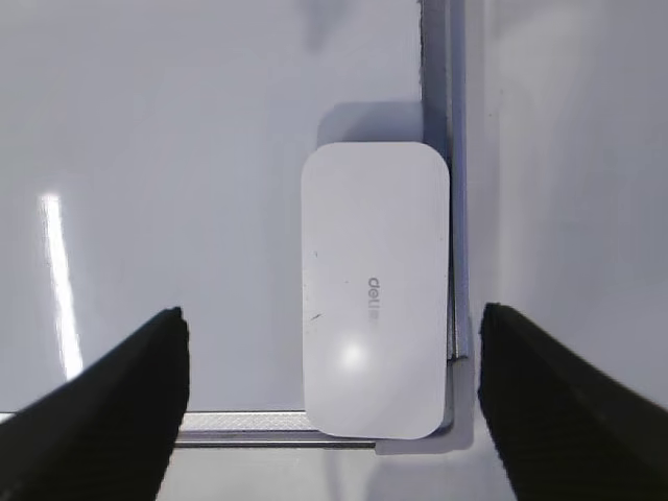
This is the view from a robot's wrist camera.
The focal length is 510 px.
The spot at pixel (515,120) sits 23.7 centimeters from the camera.
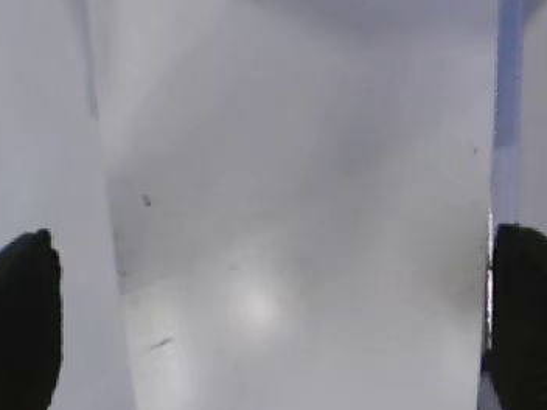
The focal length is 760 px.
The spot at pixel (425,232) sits 13.3 centimeters from the camera.
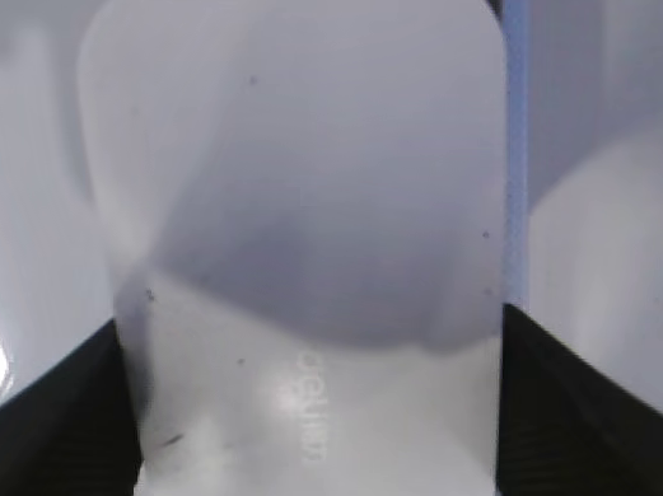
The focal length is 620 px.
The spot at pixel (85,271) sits 14.3 centimeters from the camera.
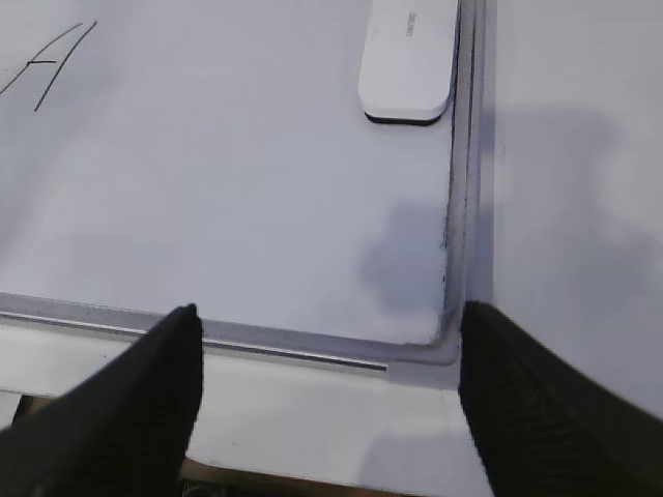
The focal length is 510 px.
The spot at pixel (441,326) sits 28.0 centimeters from the camera.
